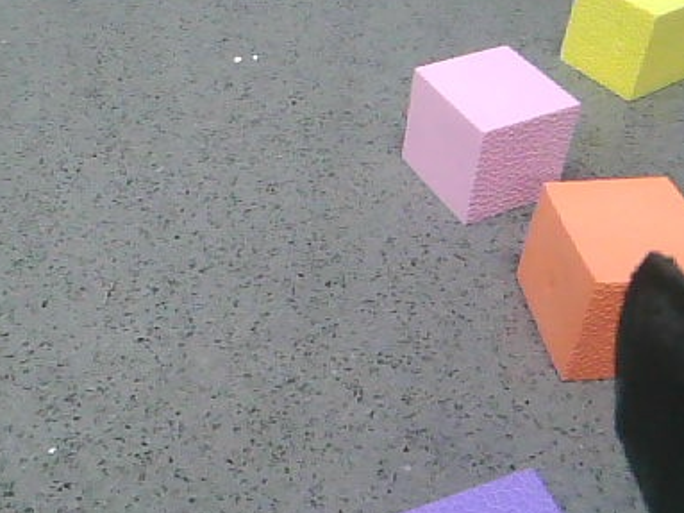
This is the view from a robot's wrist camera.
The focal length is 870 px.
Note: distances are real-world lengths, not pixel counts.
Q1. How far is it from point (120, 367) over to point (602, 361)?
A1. 201mm.

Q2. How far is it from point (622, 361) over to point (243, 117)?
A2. 425mm.

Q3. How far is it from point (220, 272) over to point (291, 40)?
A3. 222mm.

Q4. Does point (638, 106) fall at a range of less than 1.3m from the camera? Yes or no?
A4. Yes.

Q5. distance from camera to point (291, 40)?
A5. 575mm.

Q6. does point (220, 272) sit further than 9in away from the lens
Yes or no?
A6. Yes.

